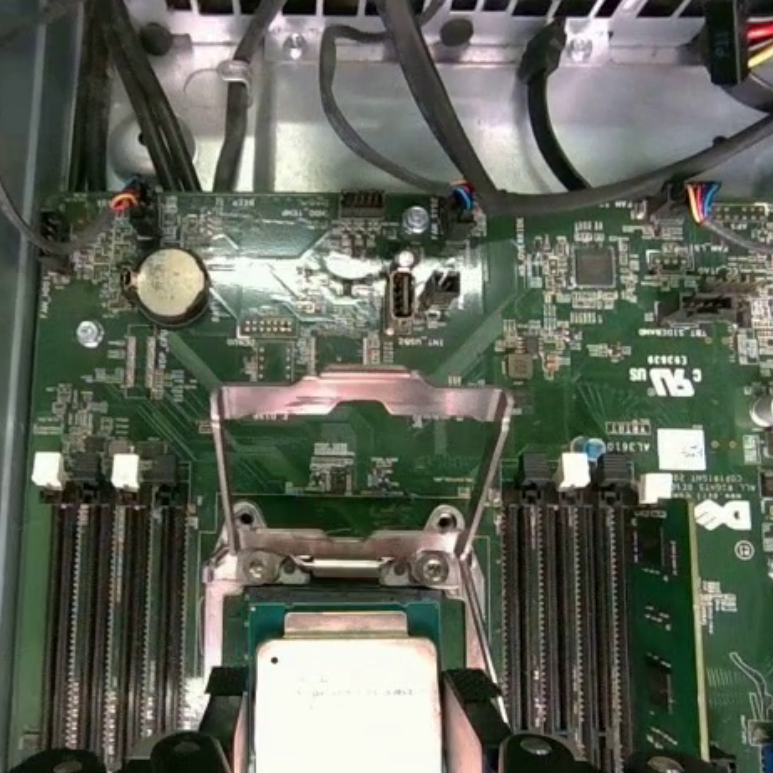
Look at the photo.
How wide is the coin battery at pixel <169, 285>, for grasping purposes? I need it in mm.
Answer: 22
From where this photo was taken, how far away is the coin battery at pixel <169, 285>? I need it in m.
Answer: 0.187
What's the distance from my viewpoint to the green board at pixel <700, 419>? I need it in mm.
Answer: 185
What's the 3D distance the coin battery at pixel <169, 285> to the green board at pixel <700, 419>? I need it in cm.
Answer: 15.4
